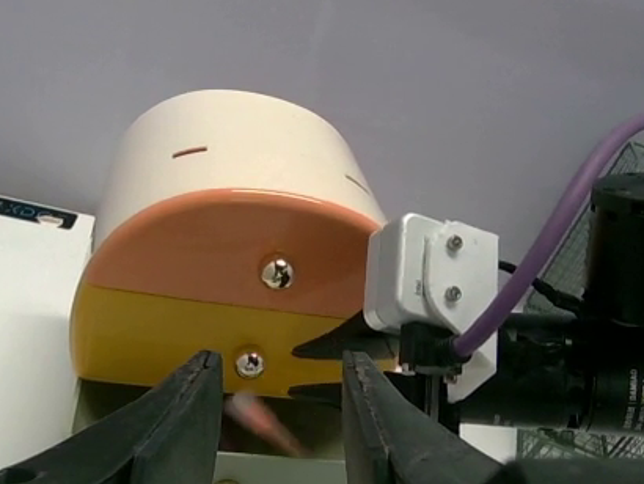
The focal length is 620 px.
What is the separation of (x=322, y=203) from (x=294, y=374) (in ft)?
0.423

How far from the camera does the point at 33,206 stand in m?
0.706

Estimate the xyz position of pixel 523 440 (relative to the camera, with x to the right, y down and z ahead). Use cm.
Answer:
(20.5, 20.1, 61.4)

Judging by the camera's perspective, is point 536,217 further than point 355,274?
Yes

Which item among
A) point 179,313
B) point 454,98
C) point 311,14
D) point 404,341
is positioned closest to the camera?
point 404,341

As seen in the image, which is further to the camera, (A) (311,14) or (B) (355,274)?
(A) (311,14)

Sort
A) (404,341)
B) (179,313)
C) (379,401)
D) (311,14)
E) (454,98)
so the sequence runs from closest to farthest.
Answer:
(379,401)
(404,341)
(179,313)
(311,14)
(454,98)

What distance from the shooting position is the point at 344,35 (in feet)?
2.109

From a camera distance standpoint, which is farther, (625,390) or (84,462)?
(625,390)

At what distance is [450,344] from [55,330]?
44.7 cm

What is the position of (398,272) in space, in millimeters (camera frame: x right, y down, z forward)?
(27, 11, 223)

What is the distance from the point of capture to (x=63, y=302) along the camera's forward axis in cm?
59.4

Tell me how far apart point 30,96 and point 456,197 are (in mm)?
489

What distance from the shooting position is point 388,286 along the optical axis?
0.749ft

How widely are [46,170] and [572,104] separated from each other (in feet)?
1.944

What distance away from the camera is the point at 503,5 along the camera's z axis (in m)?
0.635

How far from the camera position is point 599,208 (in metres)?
0.266

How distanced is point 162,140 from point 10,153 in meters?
0.363

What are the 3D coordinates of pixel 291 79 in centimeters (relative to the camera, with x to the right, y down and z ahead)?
(-3.2, -17.0, 66.4)

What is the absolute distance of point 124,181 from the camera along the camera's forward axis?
40.5cm

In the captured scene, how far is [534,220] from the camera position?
2.525 ft

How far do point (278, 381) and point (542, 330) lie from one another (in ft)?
0.655

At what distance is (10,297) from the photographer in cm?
57.7
